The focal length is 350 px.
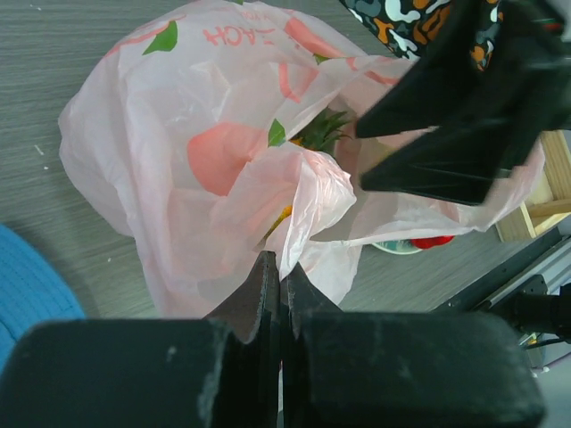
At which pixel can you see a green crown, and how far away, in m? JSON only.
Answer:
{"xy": [319, 132], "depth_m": 0.394}

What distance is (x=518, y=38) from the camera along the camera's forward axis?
0.569 ft

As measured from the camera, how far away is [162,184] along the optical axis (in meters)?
0.213

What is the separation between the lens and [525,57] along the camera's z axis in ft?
0.540

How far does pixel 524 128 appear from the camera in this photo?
0.184 meters

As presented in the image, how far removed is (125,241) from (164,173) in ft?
0.509

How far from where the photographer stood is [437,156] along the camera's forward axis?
0.693 feet

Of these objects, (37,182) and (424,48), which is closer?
(37,182)

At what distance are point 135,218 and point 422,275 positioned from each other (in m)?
0.427

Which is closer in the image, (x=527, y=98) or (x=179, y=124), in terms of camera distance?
(x=527, y=98)

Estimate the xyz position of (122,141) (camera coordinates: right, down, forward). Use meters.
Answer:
(-0.107, -0.049, 0.228)

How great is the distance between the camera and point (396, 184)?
0.231m

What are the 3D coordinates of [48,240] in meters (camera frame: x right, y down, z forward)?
(-0.212, 0.022, 0.310)

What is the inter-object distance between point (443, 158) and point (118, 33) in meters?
0.355

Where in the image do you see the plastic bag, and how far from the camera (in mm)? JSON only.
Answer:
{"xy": [178, 160], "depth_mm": 223}

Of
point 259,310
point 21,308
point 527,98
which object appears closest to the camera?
point 259,310

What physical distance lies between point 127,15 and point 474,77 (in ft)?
1.166

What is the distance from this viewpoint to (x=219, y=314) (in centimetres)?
8.3

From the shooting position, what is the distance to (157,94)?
224 mm
